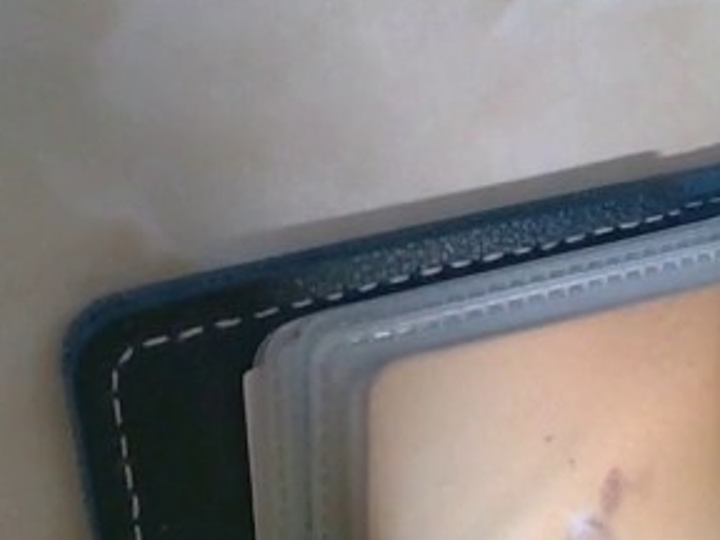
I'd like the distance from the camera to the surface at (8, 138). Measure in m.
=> Somewhere near 0.065 meters.
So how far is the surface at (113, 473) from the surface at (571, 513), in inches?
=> ~1.8 inches
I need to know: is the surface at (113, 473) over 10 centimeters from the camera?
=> no
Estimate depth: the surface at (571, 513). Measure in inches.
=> I'd estimate 3.8 inches.
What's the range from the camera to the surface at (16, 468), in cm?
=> I'd say 7.4 centimeters.
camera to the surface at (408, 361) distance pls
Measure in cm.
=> Close to 8.2 centimeters.
